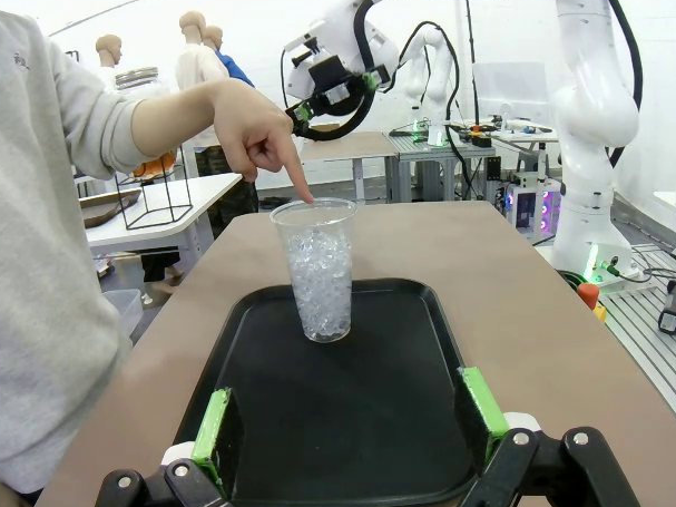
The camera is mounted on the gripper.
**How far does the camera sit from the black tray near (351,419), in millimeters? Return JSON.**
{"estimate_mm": 345}

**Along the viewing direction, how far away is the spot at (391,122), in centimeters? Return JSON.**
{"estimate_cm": 365.9}

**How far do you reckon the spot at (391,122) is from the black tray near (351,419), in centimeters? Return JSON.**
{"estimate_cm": 362.7}

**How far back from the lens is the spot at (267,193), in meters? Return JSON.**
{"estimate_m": 4.299}

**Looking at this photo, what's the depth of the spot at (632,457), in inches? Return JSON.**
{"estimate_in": 9.6}

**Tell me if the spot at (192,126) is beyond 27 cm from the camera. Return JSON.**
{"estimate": true}

